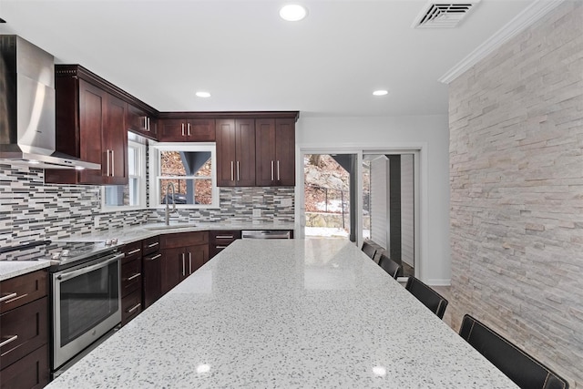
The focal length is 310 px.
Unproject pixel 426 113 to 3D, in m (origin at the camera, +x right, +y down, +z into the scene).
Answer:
(1.88, -1.13, 4.35)

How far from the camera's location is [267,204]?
4.52m

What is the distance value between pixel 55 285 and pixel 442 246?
4.46 meters

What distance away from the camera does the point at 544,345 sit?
1.77 meters

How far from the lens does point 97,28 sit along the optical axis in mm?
1975

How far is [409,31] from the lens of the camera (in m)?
2.02

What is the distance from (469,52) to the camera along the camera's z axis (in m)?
2.34

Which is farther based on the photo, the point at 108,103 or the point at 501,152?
the point at 108,103

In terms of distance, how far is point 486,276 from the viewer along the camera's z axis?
7.58ft

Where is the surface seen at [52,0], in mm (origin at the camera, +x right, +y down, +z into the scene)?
(-1294, -1050, 1690)

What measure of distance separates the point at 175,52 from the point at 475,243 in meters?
2.73

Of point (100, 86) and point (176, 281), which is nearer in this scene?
point (100, 86)

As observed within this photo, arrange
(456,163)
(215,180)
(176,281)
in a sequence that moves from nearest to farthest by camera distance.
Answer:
(456,163)
(176,281)
(215,180)

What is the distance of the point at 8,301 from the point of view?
1.72 meters

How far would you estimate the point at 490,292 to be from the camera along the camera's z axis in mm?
2266

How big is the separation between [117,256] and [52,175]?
2.96 ft

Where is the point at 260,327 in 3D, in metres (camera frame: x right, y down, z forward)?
(-0.09, 0.40, 0.93)

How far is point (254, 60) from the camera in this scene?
2.47 meters

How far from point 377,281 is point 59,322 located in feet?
6.81

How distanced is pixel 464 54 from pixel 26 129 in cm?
323

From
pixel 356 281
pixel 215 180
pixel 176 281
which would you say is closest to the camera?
pixel 356 281

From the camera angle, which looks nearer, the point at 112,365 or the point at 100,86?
the point at 112,365

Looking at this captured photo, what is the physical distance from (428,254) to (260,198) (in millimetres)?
2553
